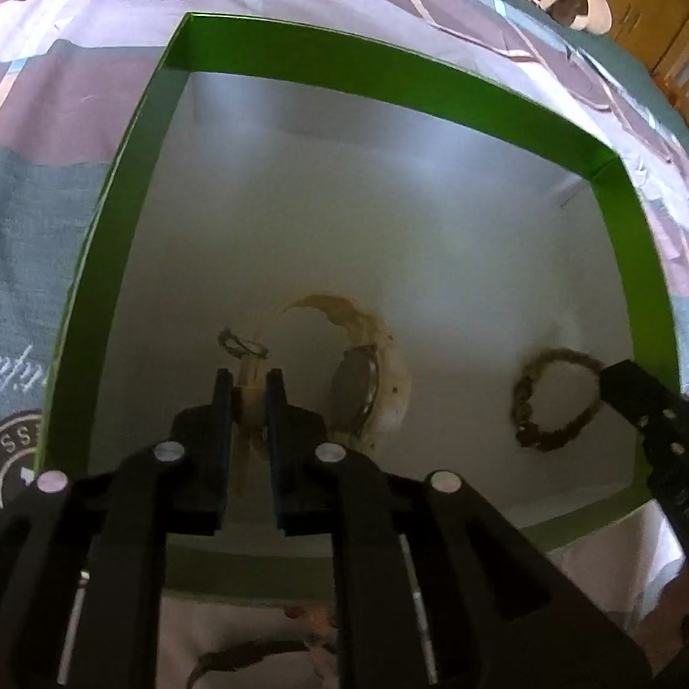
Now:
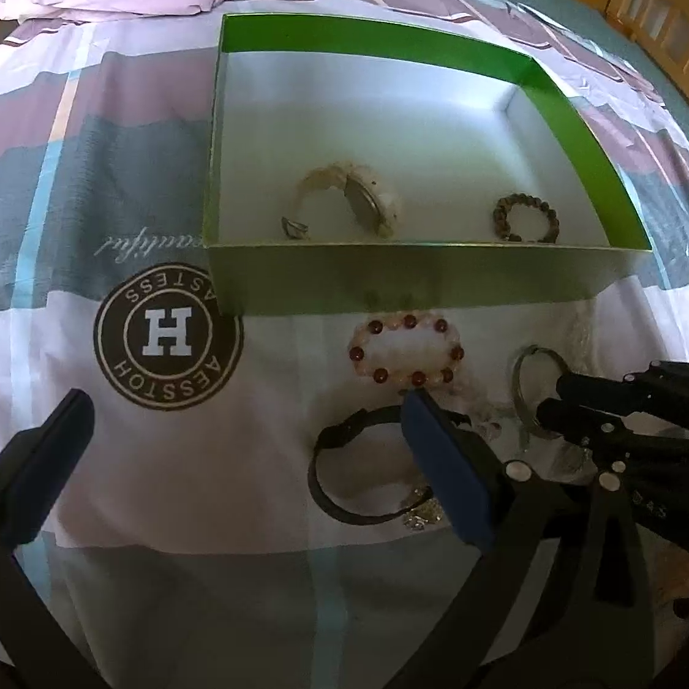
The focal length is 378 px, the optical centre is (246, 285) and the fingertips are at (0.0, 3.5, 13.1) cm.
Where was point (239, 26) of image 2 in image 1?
[207, 32]
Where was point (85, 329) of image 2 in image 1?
out of view
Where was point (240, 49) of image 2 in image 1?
[202, 67]
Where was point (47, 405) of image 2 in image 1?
out of view
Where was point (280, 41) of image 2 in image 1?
[265, 64]
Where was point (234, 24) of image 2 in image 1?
[202, 29]
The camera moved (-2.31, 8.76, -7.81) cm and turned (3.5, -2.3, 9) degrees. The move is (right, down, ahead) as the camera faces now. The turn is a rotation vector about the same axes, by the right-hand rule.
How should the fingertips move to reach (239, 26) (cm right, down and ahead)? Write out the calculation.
In image 1: (207, 32)
Lens distortion: too large to triangulate
Depth by eye ≈ 23.2 cm
Right of the camera ≈ -0.5 cm
Down from the camera ≈ -19.2 cm
From the fingertips = (right, down, depth) − fingertips = (-0.5, -19.2, 23.2) − (0.0, 3.5, 13.1) = (-0.5, -22.7, 10.1) cm
Between the fingers? no
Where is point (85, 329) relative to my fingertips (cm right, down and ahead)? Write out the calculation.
In image 1: out of view, so can't triangulate
Depth by eye ≈ 19.2 cm
Right of the camera ≈ -8.8 cm
Down from the camera ≈ 2.4 cm
From the fingertips = (right, down, depth) − fingertips = (-8.8, 2.4, 19.2) − (0.0, 3.5, 13.1) = (-8.8, -1.1, 6.1) cm
Between the fingers? no
